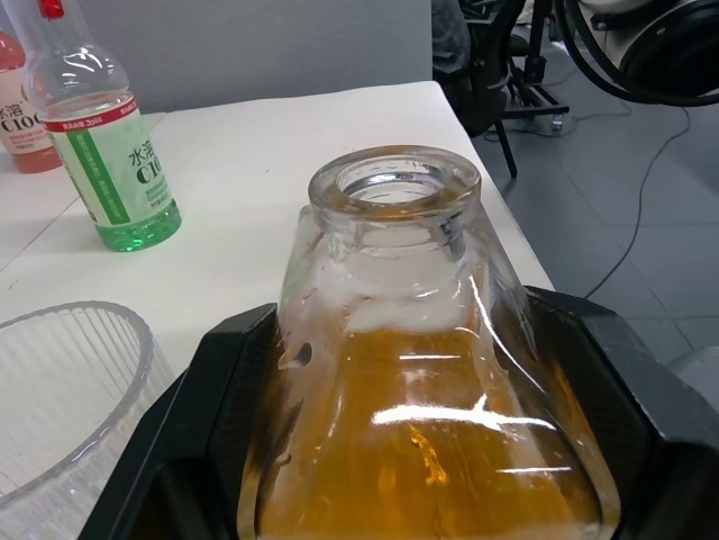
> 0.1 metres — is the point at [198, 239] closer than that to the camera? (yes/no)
No.
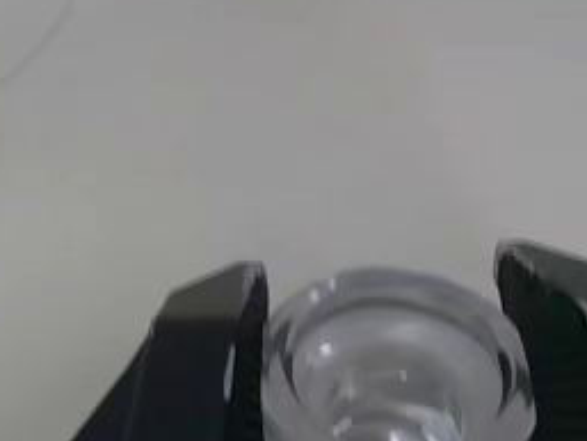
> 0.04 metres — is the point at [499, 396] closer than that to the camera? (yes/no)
No.
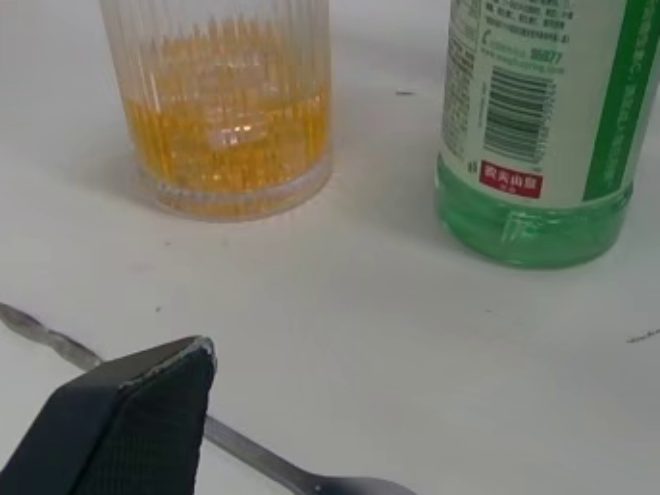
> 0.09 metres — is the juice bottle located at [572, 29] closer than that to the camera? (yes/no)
No.
